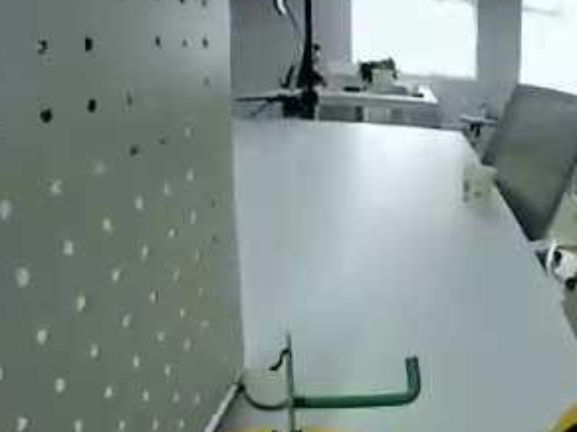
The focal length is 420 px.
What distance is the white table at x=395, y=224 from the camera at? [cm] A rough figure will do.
Approximately 71cm.
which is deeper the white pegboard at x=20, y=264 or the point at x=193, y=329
I'd go with the point at x=193, y=329.
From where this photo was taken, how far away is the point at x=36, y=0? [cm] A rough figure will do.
The depth is 11cm.
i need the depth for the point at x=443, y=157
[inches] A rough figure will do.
47in or so.
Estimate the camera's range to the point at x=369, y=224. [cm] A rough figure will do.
Somewhere near 71cm.
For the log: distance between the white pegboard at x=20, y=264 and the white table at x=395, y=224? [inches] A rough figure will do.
Estimated: 25in.
